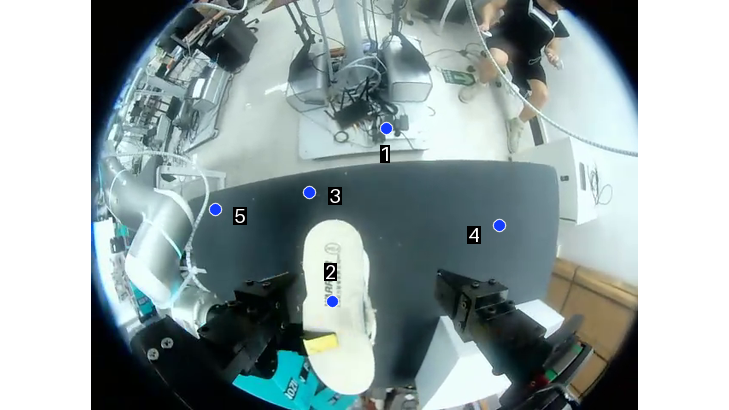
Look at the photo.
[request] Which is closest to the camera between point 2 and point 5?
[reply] Point 2.
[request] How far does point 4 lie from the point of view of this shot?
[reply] 0.325 metres or so.
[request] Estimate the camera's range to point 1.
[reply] Maybe 0.921 metres.
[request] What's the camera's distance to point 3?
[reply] 0.344 metres or so.
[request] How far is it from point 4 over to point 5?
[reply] Best guess: 0.720 metres.
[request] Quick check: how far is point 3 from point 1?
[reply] roughly 0.742 metres
